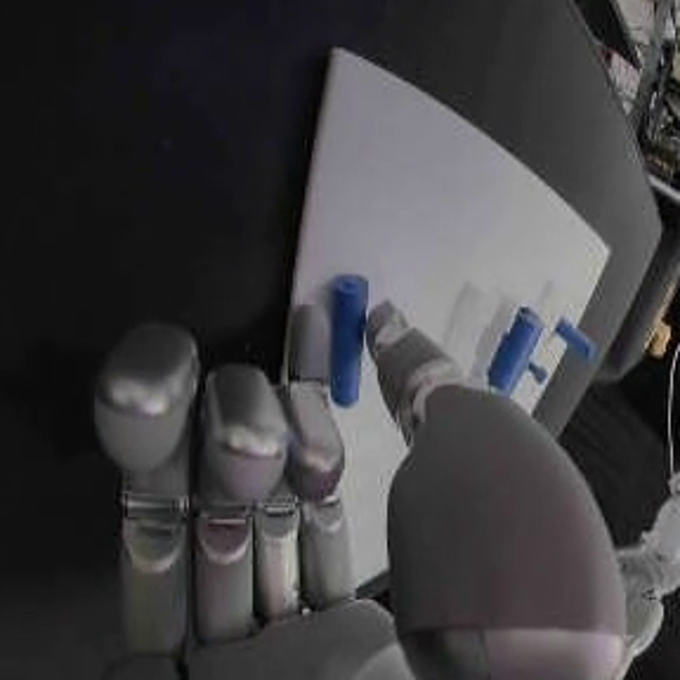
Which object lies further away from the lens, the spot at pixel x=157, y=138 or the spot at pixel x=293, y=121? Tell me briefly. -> The spot at pixel x=293, y=121 is further.
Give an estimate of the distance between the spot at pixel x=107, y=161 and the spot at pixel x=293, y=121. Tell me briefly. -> I get 6.2 centimeters.
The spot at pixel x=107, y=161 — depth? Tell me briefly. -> I'd estimate 8.0 centimeters.
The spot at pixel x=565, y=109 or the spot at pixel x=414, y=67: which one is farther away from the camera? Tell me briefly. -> The spot at pixel x=565, y=109, it's more distant.
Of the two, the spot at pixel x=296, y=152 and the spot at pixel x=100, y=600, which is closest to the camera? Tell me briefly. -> The spot at pixel x=296, y=152 is the nearer one.
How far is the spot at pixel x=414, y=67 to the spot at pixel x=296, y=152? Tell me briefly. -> Around 5.8 centimeters.
